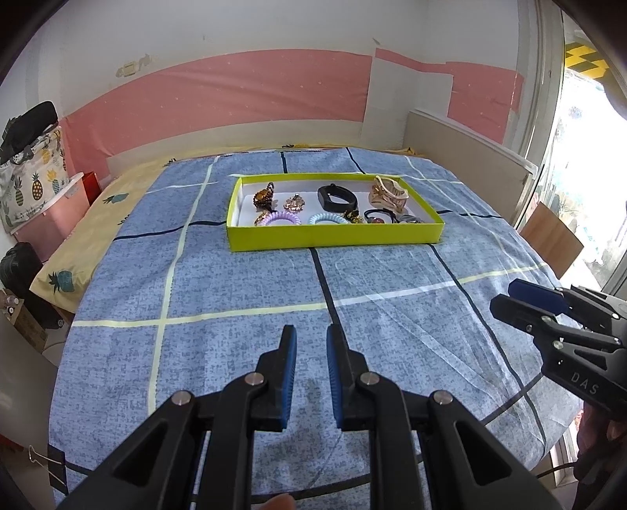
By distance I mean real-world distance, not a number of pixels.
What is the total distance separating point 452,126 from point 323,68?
0.776m

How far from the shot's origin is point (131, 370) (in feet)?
0.497

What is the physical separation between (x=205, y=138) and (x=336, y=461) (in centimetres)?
155.5

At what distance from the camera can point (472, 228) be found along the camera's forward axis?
0.344 metres

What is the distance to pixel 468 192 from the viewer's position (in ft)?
1.561

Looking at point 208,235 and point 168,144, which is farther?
point 168,144

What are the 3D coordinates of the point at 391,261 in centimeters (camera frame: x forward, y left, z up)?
(27.2, -9.5, 0.9)

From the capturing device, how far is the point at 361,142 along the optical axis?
1.375 metres

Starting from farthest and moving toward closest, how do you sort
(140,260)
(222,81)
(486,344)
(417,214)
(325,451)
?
(222,81), (417,214), (140,260), (486,344), (325,451)

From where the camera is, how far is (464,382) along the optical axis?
161mm

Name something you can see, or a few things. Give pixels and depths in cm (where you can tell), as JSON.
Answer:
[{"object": "black wristband", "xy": [336, 197]}, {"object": "binder clip", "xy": [57, 468]}, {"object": "shallow yellow-green tray", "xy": [333, 235], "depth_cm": 26.9}, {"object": "purple coil band", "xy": [285, 216]}, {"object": "window", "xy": [588, 157]}, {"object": "cloth-covered table", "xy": [235, 314], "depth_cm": 20.6}]

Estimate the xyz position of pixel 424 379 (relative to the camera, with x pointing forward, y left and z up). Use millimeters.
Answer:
(167, -93, -90)

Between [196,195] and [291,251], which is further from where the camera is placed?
[196,195]

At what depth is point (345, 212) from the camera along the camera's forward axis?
1.064ft

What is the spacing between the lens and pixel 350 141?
4.494 ft

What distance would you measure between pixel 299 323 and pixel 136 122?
1628 millimetres

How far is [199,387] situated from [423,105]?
167.1 cm

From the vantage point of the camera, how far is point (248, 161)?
47.3 centimetres
